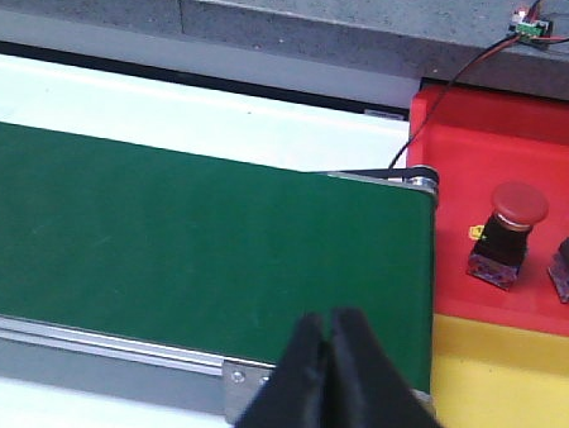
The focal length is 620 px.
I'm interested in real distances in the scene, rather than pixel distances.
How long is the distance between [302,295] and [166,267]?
8.2 centimetres

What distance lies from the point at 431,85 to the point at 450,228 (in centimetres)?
14.2

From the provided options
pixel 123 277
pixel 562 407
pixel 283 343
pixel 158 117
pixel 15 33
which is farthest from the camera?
pixel 15 33

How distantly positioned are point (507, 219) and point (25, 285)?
0.974 feet

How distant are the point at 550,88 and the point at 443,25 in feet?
0.349

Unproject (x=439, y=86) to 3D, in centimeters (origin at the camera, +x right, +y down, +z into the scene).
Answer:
(14.0, -11.5, 55.2)

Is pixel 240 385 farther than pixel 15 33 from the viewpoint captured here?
No

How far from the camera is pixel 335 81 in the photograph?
57.8cm

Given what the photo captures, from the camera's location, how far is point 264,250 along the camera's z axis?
385mm

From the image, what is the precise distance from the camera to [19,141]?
43.9 cm

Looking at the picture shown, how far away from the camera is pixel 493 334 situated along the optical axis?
1.316 ft

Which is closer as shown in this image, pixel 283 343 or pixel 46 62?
pixel 283 343

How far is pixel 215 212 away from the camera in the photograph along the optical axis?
0.404 metres

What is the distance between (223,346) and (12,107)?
0.356 meters

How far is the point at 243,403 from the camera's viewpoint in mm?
360

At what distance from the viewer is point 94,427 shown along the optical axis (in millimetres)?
381

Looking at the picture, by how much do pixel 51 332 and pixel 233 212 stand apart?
0.125 metres

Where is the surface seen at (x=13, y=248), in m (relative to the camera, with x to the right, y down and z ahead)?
(-0.158, 0.020, 0.379)

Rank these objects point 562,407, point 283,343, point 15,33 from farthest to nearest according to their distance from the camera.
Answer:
point 15,33 > point 562,407 > point 283,343

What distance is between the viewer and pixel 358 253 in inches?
15.17

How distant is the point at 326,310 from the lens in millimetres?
357

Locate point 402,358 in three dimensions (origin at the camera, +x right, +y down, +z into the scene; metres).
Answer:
(0.064, 0.078, 0.338)

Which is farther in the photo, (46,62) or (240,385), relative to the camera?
(46,62)
